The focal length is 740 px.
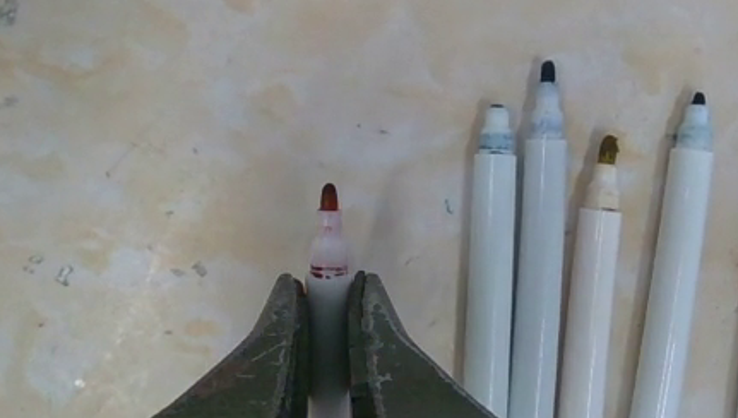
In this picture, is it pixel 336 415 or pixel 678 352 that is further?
pixel 678 352

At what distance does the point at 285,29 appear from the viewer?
15.8 cm

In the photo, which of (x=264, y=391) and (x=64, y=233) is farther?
(x=64, y=233)

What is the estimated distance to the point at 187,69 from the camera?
15.6cm

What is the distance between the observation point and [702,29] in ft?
0.549

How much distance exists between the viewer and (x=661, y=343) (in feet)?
0.536

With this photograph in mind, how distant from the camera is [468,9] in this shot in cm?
16.2

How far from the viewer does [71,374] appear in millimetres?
157

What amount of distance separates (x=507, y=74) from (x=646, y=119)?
1.31 inches

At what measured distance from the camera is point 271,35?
0.158m

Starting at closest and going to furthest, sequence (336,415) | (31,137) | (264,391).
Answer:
(264,391) < (336,415) < (31,137)

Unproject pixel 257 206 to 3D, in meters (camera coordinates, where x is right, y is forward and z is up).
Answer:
(-0.024, 0.159, 0.001)

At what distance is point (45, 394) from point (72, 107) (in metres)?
0.061

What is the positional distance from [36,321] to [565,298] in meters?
0.114

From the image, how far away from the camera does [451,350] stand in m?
0.165

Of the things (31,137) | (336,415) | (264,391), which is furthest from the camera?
(31,137)

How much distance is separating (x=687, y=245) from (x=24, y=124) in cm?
14.4

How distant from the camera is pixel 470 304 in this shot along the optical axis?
16.1 cm

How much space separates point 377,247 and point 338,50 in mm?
43

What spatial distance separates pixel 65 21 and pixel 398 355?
0.341 ft

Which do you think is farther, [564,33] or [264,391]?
[564,33]

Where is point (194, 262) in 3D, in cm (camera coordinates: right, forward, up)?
(-3.8, 15.8, -1.1)

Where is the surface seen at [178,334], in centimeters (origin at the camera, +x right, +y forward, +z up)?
(-4.1, 15.9, -2.7)
